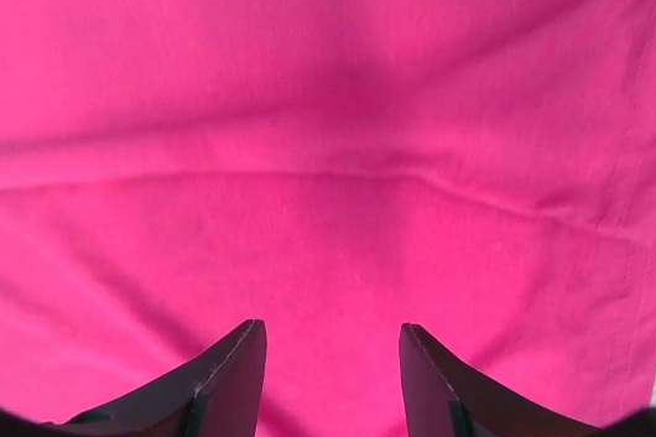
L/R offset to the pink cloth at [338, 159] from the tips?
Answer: 0.1 inches right
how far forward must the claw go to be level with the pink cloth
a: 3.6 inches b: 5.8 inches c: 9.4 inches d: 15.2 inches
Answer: a: 3.6 inches
